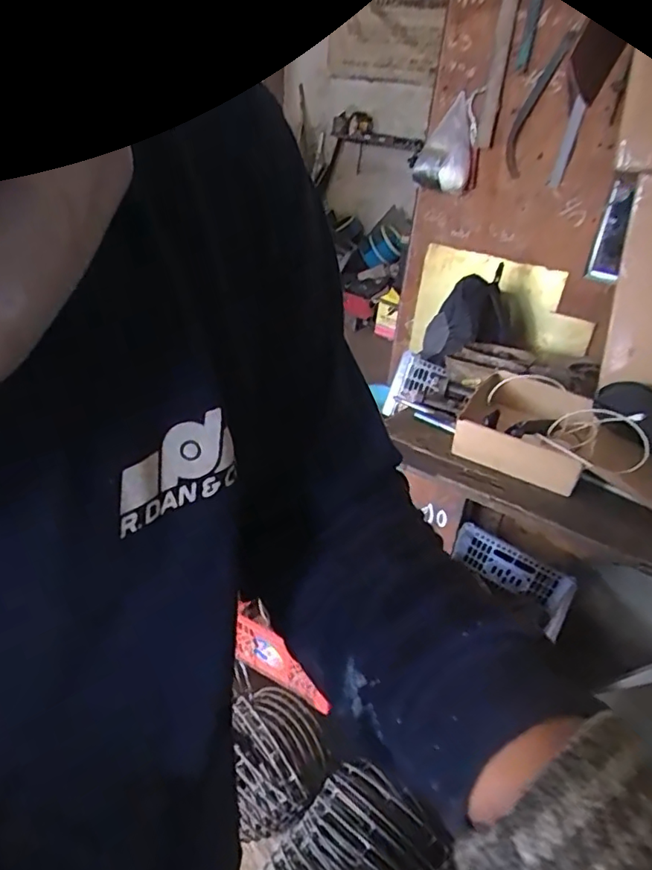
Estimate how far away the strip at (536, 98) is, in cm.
149.7
